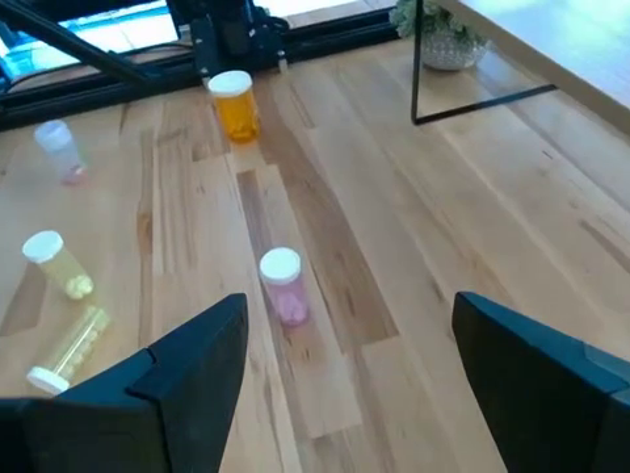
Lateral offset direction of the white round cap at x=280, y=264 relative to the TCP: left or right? Left.
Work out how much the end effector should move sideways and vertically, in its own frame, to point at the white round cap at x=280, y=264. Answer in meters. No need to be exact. Left by 0.03 m, then down by 0.06 m.
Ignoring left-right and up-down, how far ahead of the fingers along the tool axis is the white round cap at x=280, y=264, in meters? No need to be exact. Approx. 0.16 m.
